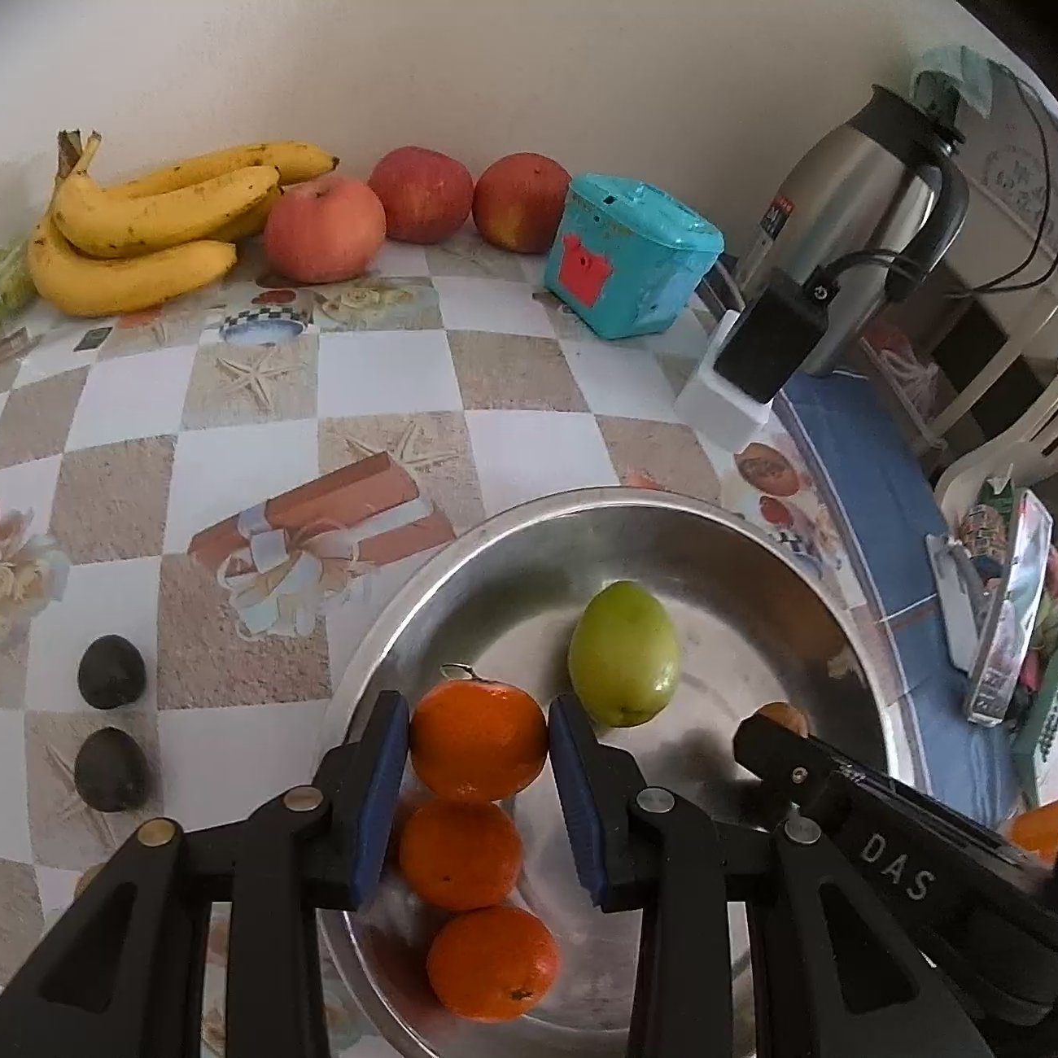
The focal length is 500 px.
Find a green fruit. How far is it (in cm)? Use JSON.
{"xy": [622, 654], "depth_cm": 15.2}
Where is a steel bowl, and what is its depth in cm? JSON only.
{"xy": [430, 574], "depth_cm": 15.1}
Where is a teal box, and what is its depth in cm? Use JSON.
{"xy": [627, 255], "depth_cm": 21.6}
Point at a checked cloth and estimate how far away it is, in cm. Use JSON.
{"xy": [383, 382], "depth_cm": 22.1}
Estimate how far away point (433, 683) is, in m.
0.16
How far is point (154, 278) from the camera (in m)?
0.21
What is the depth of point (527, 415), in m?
0.23
